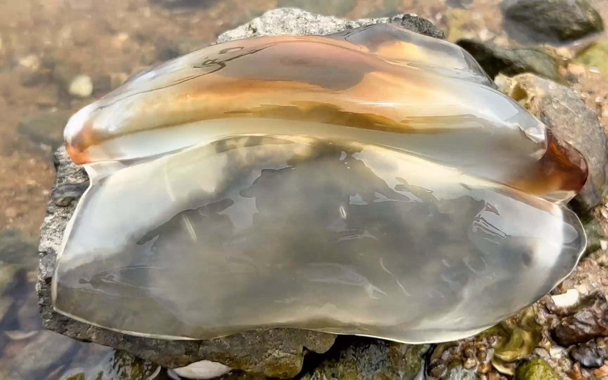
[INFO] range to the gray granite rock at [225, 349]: 24.5cm
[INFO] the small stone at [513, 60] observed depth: 33.1cm
